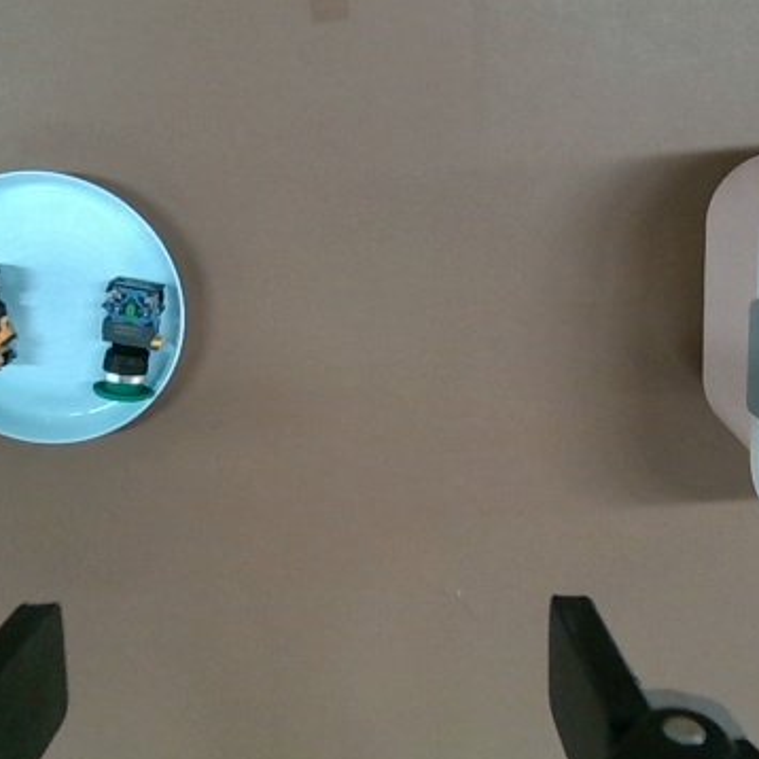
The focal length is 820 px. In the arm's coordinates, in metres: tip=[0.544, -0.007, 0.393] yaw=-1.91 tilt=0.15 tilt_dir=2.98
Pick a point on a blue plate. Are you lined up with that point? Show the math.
Blue plate: pixel (58, 234)
Spot straight below the gripper: (334, 260)
Gap right in the image ≈ -0.183 m
Gap up in the image ≈ 0.023 m
Image right, in the arm's axes = (cos(yaw), sin(yaw)) = (cos(-1.91), sin(-1.91)) = (-0.333, -0.943)
Image up, in the arm's axes = (-sin(yaw), cos(yaw)) = (0.943, -0.333)
Move = gap right × image right + gap up × image up = -0.183 × (-0.333, -0.943) + 0.023 × (0.943, -0.333) = (0.083, 0.165) m
Target = tip + move = (0.544, -0.007) + (0.083, 0.165) = (0.627, 0.158) m
Length of the move = √(0.083² + 0.165²) = 0.185 m
Lined up (within 0.02 m)? 0.185 ≥ 0.02, so no
